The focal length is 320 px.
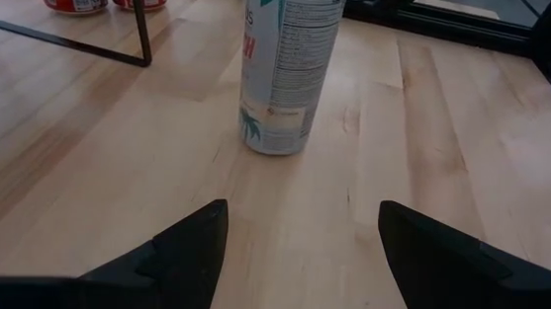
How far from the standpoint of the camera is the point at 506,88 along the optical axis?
0.38m

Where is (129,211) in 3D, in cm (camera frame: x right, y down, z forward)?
(-9.0, 3.5, 19.6)

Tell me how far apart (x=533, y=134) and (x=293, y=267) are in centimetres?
29.0

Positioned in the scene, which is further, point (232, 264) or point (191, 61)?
point (191, 61)

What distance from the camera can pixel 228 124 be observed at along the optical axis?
0.27m

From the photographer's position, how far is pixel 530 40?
0.44 metres

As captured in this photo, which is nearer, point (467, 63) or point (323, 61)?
point (323, 61)

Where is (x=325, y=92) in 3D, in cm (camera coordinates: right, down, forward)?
(5.0, -6.1, 31.8)

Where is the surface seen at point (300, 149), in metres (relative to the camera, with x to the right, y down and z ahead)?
(0.019, -0.004, 0.249)

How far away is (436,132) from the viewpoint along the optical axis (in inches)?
11.57

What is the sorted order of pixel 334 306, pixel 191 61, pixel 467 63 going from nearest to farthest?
pixel 334 306 < pixel 191 61 < pixel 467 63

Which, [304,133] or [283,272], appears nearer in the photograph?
[283,272]

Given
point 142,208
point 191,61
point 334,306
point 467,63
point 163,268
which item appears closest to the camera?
point 163,268

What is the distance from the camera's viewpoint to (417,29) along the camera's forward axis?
1.487 ft

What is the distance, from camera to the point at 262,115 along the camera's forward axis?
218 millimetres

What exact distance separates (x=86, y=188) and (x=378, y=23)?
426mm

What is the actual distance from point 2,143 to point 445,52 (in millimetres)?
479

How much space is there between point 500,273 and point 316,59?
157mm

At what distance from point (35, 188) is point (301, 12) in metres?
0.19

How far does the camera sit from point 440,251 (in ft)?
0.24

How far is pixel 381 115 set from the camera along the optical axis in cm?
30.2

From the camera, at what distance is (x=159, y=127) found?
0.828 feet

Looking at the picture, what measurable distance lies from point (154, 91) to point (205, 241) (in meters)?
0.23
